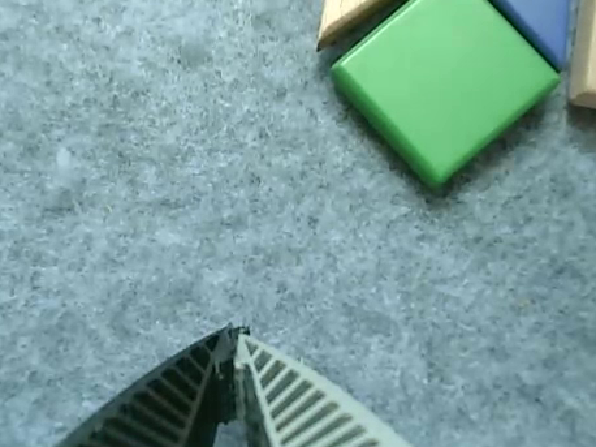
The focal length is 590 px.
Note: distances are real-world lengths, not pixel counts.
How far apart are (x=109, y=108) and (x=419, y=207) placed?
7.6 centimetres

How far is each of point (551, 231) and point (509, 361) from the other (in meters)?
0.030

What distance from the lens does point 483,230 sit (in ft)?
0.444

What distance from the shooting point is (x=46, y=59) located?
140mm

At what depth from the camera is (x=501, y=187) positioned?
0.137 meters

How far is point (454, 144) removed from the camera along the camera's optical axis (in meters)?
0.129

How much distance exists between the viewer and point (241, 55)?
14.1 cm

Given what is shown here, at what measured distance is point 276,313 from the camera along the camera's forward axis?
13.2 centimetres

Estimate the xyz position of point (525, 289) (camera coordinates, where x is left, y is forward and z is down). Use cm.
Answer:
(-5.0, 13.3, 1.5)

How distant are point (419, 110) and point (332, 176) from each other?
0.024 meters

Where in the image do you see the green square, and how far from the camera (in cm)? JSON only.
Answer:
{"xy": [448, 73], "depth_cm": 13.1}

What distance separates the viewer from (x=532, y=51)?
0.432 feet

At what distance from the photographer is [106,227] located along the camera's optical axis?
0.442ft

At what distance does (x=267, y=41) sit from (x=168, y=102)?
2.7 centimetres

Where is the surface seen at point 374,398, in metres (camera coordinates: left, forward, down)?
(-0.017, 0.130, 0.039)
